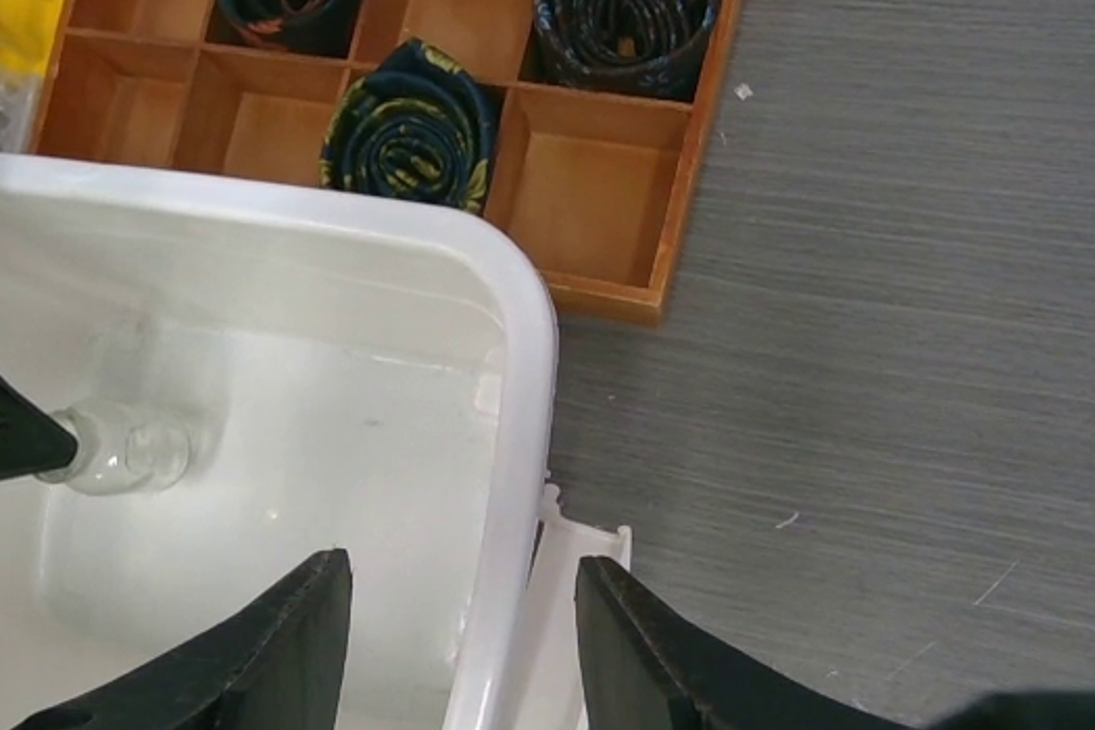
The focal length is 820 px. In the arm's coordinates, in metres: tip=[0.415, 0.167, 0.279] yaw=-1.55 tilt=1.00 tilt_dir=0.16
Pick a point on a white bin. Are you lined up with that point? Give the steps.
White bin: pixel (434, 320)
Where the gripper would land if lowered straight down: (531, 570)
Gap right in the image ≈ -0.051 m
Gap up in the image ≈ 0.101 m
Image right, in the arm's axes = (cos(yaw), sin(yaw)) = (cos(-1.55), sin(-1.55)) = (0.021, -1.000)
Image up, in the arm's axes = (-sin(yaw), cos(yaw)) = (1.000, 0.021)
Move = gap right × image right + gap up × image up = -0.051 × (0.021, -1.000) + 0.101 × (1.000, 0.021) = (0.100, 0.053) m
Goal = tip + move = (0.415, 0.167) + (0.100, 0.053) = (0.515, 0.220) m
Distance to move = √(0.100² + 0.053²) = 0.113 m
Lined up (within 0.02 m)? 0.113 ≥ 0.02, so no
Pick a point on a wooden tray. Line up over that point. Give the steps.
Wooden tray: pixel (157, 84)
Where the gripper would land if lowered straight down: (531, 570)
Gap right in the image ≈ -0.238 m
Gap up in the image ≈ 0.278 m
Image right, in the arm's axes = (cos(yaw), sin(yaw)) = (cos(-1.55), sin(-1.55)) = (0.021, -1.000)
Image up, in the arm's axes = (-sin(yaw), cos(yaw)) = (1.000, 0.021)
Move = gap right × image right + gap up × image up = -0.238 × (0.021, -1.000) + 0.278 × (1.000, 0.021) = (0.273, 0.244) m
Goal = tip + move = (0.415, 0.167) + (0.273, 0.244) = (0.688, 0.411) m
Distance to move = √(0.273² + 0.244²) = 0.366 m
Lined up before moving (within 0.02 m)? 0.366 ≥ 0.02, so no
